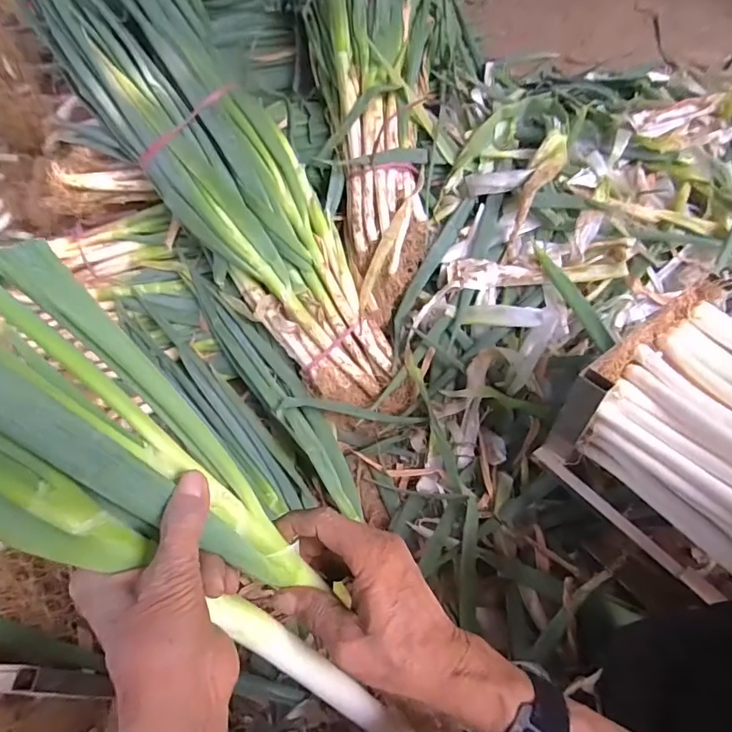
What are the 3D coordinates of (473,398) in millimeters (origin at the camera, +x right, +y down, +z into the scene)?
(203, 69, 901)

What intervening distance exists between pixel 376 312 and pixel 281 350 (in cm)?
21.5

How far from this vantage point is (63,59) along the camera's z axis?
95.0 cm

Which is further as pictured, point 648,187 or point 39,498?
point 648,187

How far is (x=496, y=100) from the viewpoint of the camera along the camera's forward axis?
3.860ft

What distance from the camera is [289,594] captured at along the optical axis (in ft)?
0.96

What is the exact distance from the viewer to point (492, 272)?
3.222ft

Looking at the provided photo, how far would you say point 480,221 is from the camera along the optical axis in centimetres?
106.2

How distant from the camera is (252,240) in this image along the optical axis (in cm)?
93.0

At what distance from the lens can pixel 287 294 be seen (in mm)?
931

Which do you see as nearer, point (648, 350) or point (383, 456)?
point (648, 350)

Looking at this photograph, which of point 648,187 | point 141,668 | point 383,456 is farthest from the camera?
point 648,187

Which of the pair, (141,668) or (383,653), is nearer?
(141,668)

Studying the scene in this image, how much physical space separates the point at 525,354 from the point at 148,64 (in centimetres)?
88.6

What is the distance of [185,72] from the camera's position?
93.2 centimetres

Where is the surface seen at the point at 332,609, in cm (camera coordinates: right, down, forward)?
(-2.1, 15.5, 28.2)

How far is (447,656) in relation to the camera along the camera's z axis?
265mm

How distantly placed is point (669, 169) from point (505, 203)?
1.079 feet

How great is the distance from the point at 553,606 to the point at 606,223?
720 millimetres

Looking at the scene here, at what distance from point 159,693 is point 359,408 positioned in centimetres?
71.2

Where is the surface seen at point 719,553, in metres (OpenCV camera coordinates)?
(0.463, 0.249, 0.602)

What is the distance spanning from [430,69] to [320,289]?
0.61 meters

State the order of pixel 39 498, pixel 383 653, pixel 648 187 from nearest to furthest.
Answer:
pixel 39 498 → pixel 383 653 → pixel 648 187
